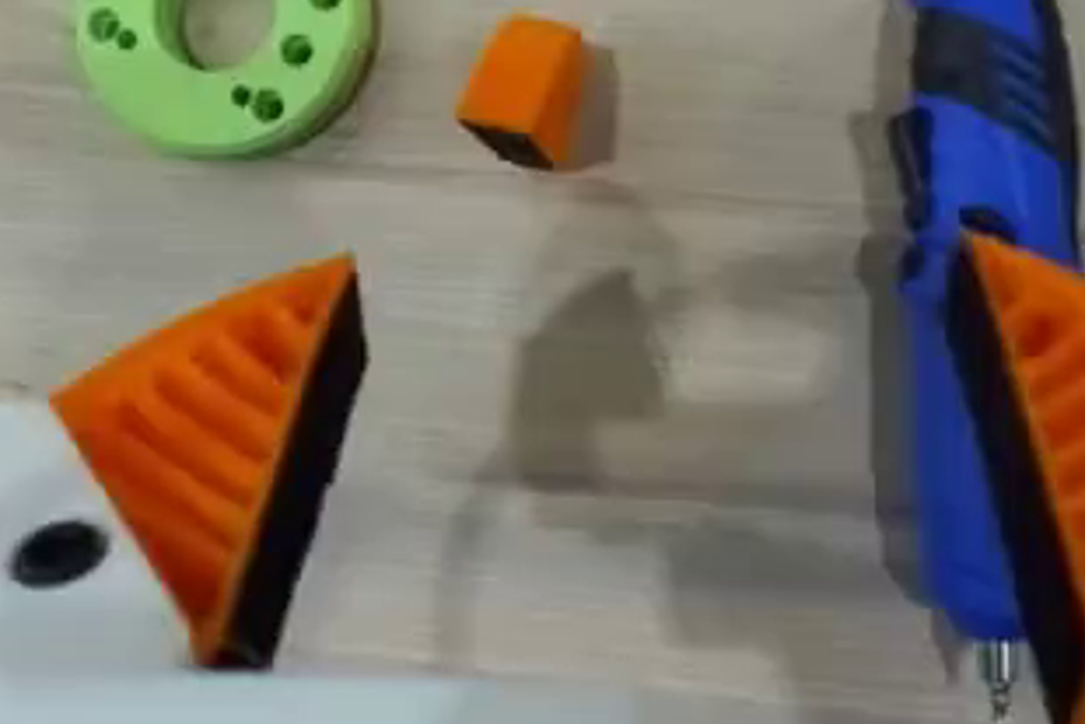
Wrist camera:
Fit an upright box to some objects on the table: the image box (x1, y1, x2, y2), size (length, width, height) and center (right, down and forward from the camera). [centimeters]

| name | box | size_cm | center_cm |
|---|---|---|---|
| orange cube | [458, 14, 588, 171] | [3.9, 2.4, 8.9] | [-0.1, -7.4, 35.6] |

